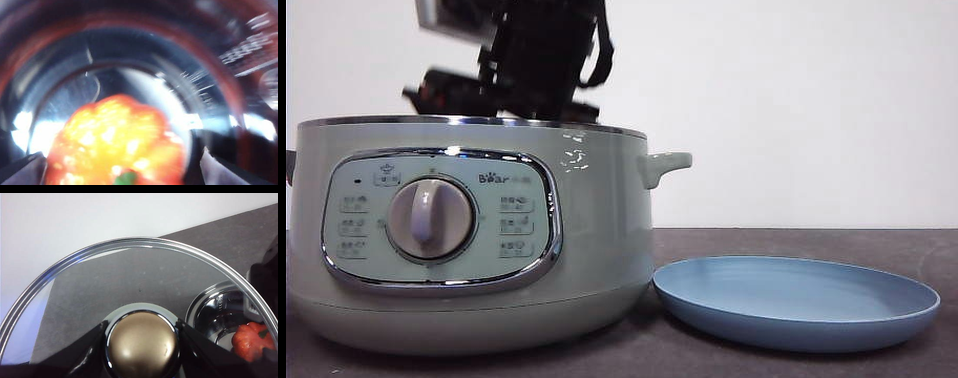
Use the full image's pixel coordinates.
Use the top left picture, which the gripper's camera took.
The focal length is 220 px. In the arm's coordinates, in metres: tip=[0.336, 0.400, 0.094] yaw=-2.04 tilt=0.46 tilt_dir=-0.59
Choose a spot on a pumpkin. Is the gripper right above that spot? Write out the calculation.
Pumpkin: pixel (115, 157)
Spot straight below the gripper: (123, 155)
Gap right in the picture ~ -0.005 m
Gap up in the picture ~ 0.002 m
Picture right, in the arm's axes = (cos(yaw), sin(yaw)) = (cos(-2.04), sin(-2.04)) = (-0.452, -0.892)
Picture up, in the arm's axes = (-sin(yaw), cos(yaw)) = (0.892, -0.452)
Move = gap right * picture right + gap up * picture up = -0.005 * (-0.452, -0.892) + 0.002 * (0.892, -0.452) = (0.004, 0.004) m
Goal = tip + move = (0.336, 0.400) + (0.004, 0.004) = (0.340, 0.404) m
Distance to move = sqrt(0.004**2 + 0.004**2) = 0.006 m
Lined up (within 0.02 m)? 0.006 < 0.02, so yes
